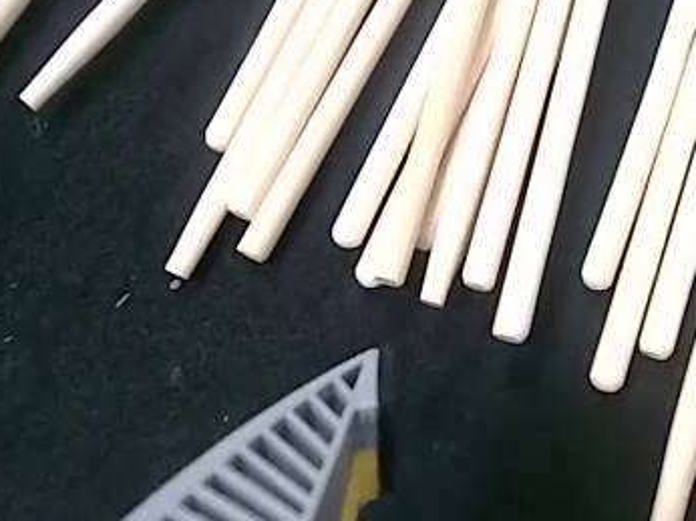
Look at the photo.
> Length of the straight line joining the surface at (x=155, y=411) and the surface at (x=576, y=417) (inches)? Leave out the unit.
3.0
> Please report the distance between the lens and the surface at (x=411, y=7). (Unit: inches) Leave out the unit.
7.3
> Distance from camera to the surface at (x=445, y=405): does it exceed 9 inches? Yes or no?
no
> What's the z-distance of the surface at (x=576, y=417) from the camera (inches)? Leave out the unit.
6.3
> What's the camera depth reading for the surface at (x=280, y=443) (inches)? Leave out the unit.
4.5
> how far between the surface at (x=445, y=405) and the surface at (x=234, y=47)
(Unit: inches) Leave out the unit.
3.3
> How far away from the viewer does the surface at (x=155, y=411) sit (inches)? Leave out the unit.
6.8
